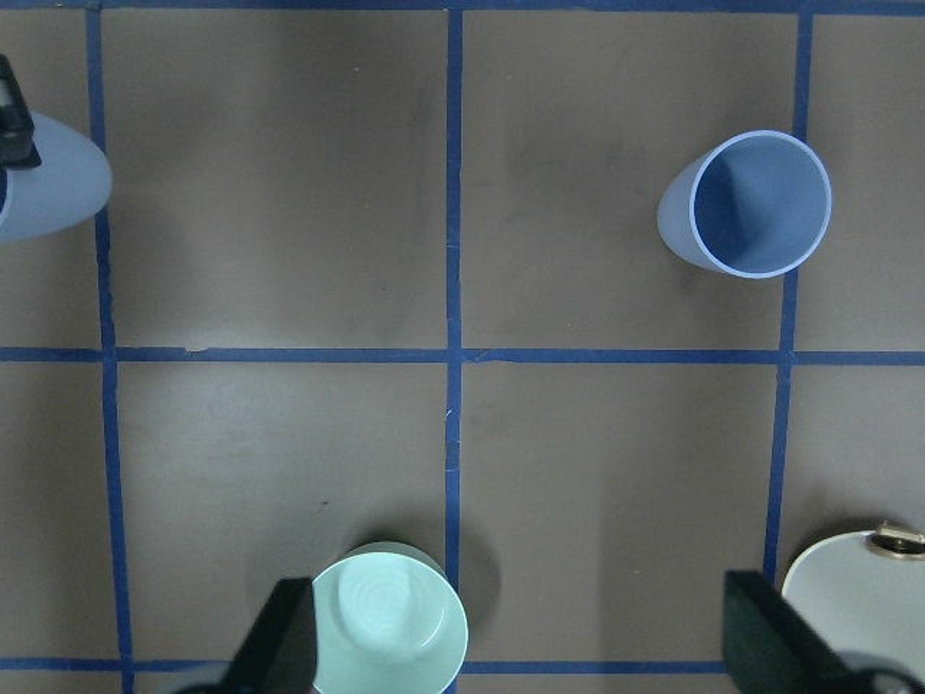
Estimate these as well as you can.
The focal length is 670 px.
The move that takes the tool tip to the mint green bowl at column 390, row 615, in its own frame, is 68 mm left, 179 mm down and 323 mm forward.
